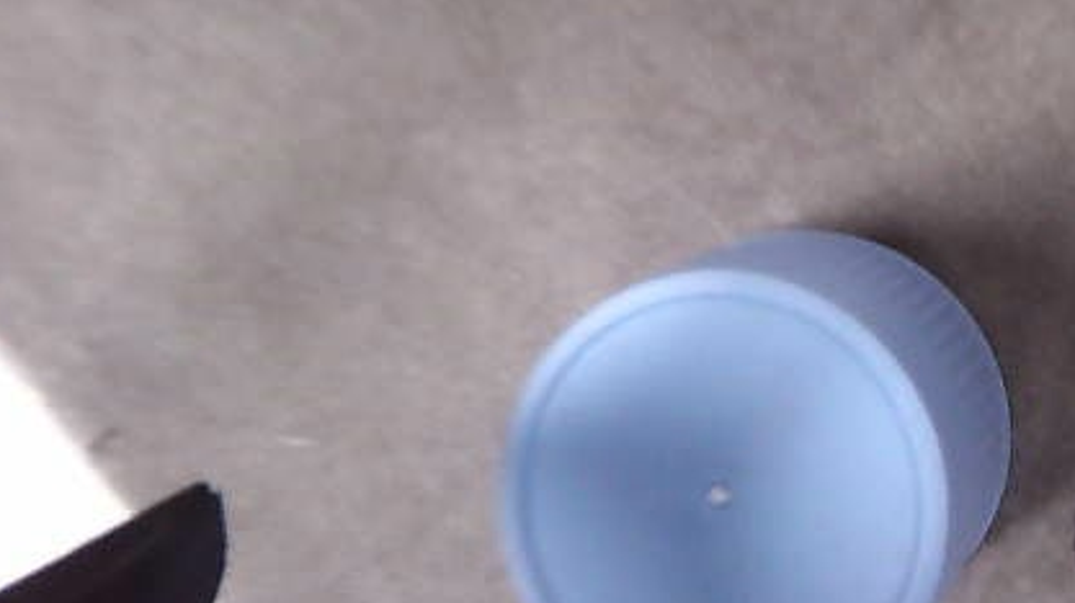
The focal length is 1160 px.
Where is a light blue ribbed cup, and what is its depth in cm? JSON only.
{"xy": [764, 441], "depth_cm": 14.1}
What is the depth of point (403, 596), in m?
0.26
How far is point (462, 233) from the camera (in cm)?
26.7
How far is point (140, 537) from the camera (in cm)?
10.8
